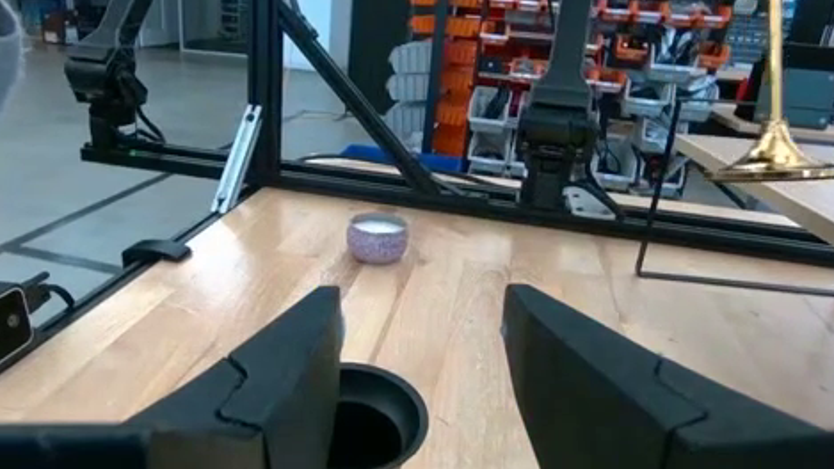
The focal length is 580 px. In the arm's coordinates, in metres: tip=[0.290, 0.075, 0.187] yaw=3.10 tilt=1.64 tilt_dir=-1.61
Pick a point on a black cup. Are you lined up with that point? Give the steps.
Black cup: pixel (372, 416)
Where the gripper would land, going straight down: (411, 413)
Error right in the image ≈ -0.007 m
Error up in the image ≈ 0.006 m
Image right, in the arm's axes = (cos(yaw), sin(yaw)) = (cos(3.10), sin(3.10)) = (-0.999, 0.042)
Image up, in the arm's axes = (-sin(yaw), cos(yaw)) = (-0.042, -0.999)
Move = error right * image right + error up * image up = -0.007 * (-0.999, 0.042) + 0.006 * (-0.042, -0.999) = (0.007, -0.006) m
Target = tip + move = (0.290, 0.075) + (0.007, -0.006) = (0.297, 0.069) m
Length of the move = sqrt(0.007^2 + (-0.006)^2) = 0.009 m
Lined up (within 0.02 m)? 0.009 < 0.02, so yes
